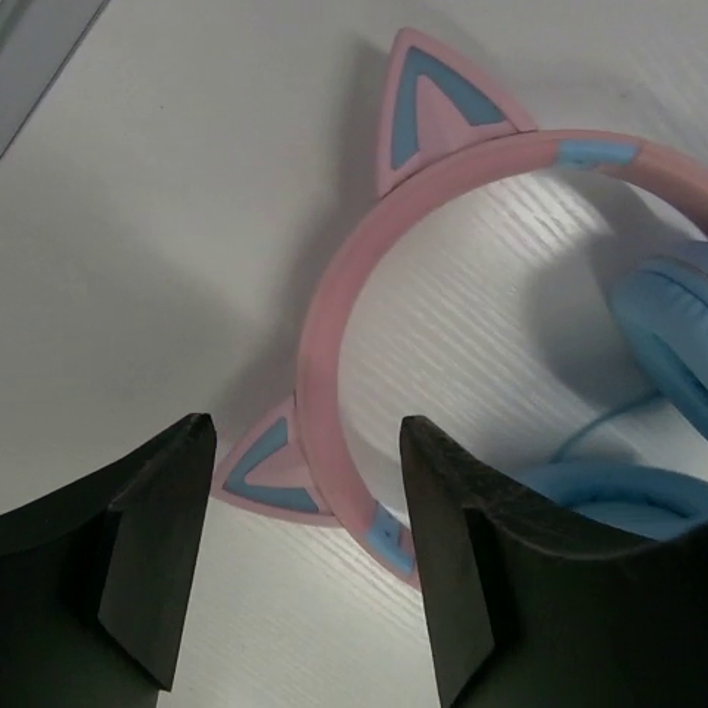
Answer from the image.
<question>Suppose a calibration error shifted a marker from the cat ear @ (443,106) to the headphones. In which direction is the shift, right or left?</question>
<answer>right</answer>
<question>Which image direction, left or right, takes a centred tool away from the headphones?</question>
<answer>left</answer>
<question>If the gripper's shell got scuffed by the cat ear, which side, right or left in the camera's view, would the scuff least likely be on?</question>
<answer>left</answer>
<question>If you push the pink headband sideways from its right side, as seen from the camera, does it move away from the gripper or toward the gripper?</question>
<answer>toward the gripper</answer>
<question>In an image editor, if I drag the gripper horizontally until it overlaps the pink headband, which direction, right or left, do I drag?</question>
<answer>right</answer>
